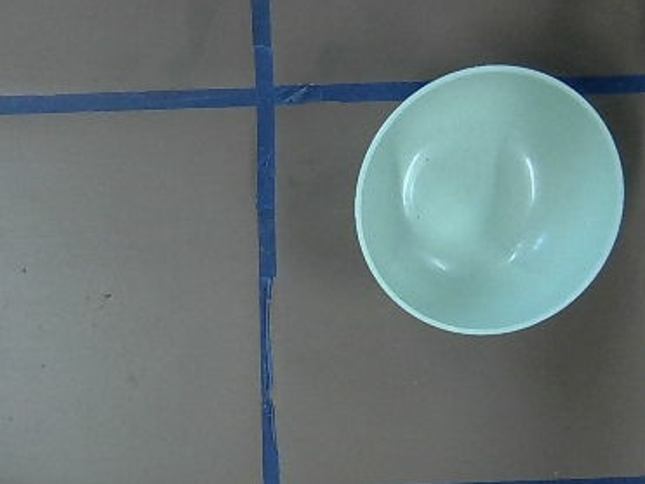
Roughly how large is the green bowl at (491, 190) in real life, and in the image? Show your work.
True span ≈ 13.3 cm
Edges: (355, 200), (623, 200)
Span in pixels = 623 - 355 = 268 px
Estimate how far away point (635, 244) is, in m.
0.47
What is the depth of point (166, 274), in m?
0.47
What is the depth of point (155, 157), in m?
0.45
